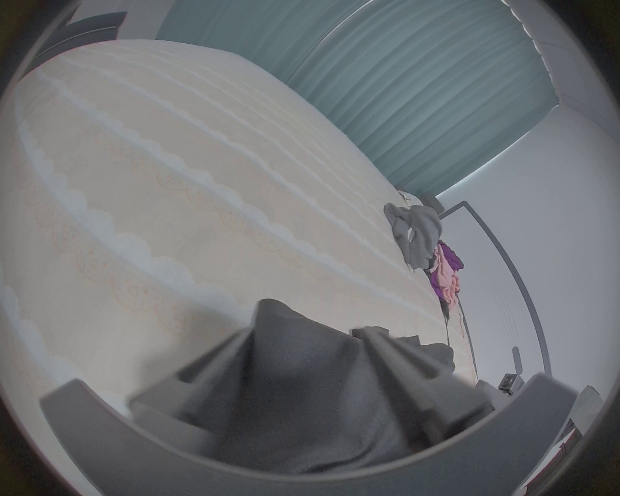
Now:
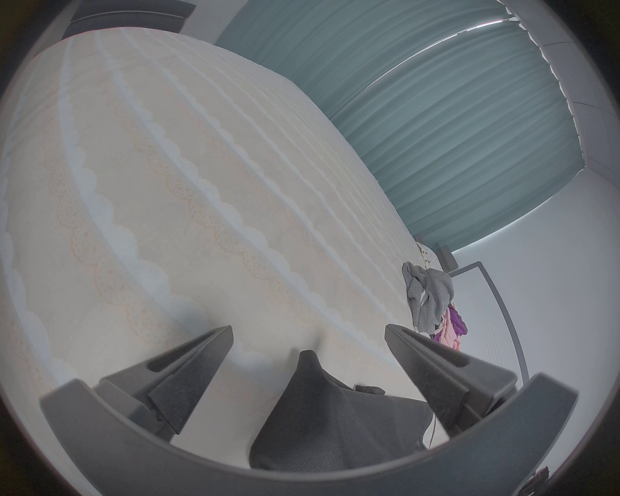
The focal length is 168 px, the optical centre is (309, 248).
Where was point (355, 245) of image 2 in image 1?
[323, 184]
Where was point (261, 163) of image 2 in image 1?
[204, 119]
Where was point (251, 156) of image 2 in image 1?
[193, 115]
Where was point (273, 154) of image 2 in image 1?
[218, 111]
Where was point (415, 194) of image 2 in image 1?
[388, 143]
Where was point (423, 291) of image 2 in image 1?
[410, 228]
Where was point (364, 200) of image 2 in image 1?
[330, 149]
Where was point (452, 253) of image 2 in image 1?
[437, 197]
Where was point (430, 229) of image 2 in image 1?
[410, 176]
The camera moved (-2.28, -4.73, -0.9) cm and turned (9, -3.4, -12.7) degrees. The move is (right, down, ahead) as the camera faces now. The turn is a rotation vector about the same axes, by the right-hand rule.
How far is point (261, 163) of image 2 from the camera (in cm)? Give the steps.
Same point in image 1: (204, 119)
Lens distortion: too large to triangulate
Depth: about 18.8 cm
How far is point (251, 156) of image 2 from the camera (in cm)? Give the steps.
Same point in image 1: (193, 115)
Lens distortion: too large to triangulate
Depth: about 17.9 cm
